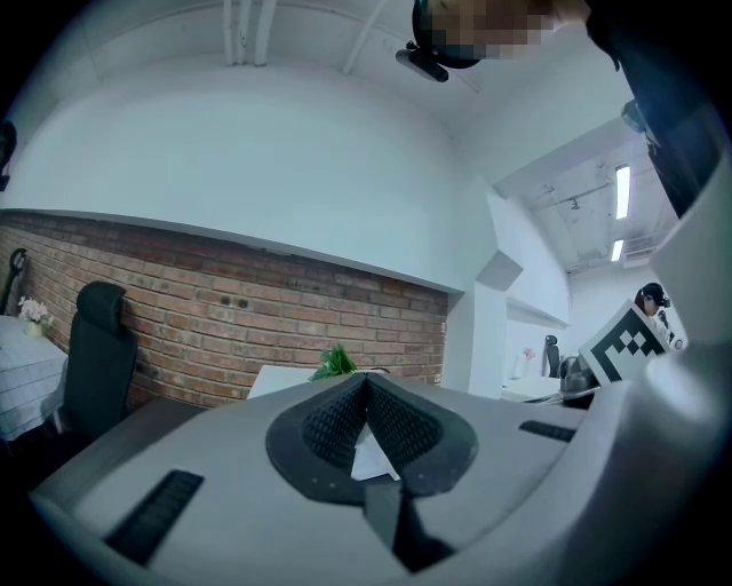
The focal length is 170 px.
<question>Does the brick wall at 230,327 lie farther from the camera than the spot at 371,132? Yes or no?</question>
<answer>no</answer>
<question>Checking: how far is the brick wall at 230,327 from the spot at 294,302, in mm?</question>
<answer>270 mm</answer>
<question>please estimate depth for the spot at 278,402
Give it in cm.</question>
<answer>6.9 cm</answer>
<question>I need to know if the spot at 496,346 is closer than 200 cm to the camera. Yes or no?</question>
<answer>yes</answer>
